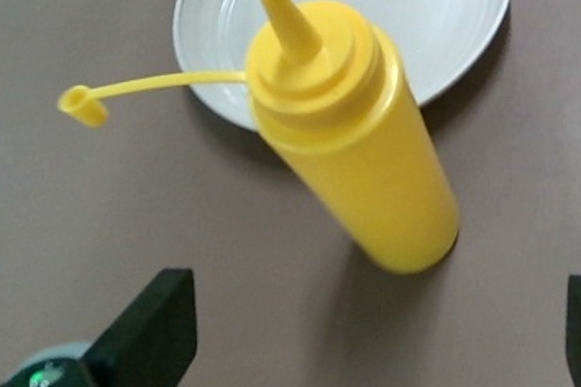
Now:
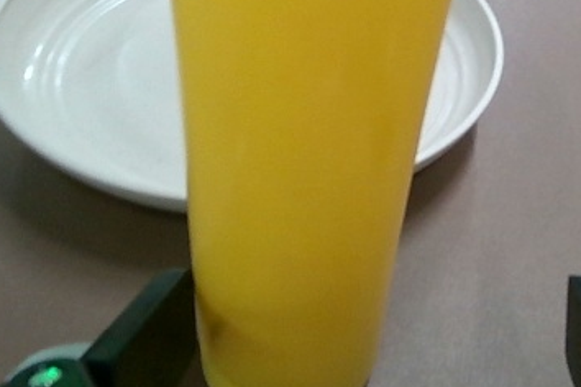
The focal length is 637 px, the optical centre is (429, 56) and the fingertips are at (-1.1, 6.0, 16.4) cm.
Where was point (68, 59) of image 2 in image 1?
[234, 6]
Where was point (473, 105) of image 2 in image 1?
[500, 3]
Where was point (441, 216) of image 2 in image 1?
[490, 99]
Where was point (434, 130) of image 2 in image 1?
[472, 38]
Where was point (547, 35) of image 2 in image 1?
out of view
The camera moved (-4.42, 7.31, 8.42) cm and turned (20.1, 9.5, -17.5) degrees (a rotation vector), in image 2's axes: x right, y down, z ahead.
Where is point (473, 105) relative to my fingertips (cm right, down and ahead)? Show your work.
Same point in image 1: (500, 3)
Lens distortion: small
With the camera's turn undone = (500, 3) rotated by (-20.1, -9.5, 17.5) degrees = (373, 236)
Disparity in y = 236 − 105 = 131 px
Pixels from centre = 236 − 56 = 180 px
Depth = (focal length × move down − pixels from centre × move ahead) / disparity = (637 × 7.31 − 180 × 8.42) / 131 = (4656.47 − 1515.6) / 131 = 3140.87 / 131 = 24.0 cm
Right of the camera = (x − centre x) × depth / focal length = (473 − 429) × 24.0 / 637 = 1.7 cm
Down from the camera = (y − centre y) × depth / focal length = (105 − 56) × 24.0 / 637 = 1.8 cm
From the fingertips = (right, down, depth) − fingertips = (1.7, 1.8, 24.0) − (-1.1, 6.0, 16.4) = (2.8, -4.2, 7.6) cm
Between the fingers? no
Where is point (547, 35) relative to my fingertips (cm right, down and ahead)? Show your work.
Same point in image 1: out of view, so can't triangulate
Estimated depth ≈ 33.0 cm
Right of the camera = (x − centre x) × depth / focal length = (547 − 429) × 33.0 / 637 = 6.1 cm
Down from the camera = (y − centre y) × depth / focal length = (35 − 56) × 33.0 / 637 = -1.1 cm
From the fingertips = (right, down, depth) − fingertips = (6.1, -1.1, 33.0) − (-1.1, 6.0, 16.4) = (7.2, -7.1, 16.6) cm
Between the fingers? no
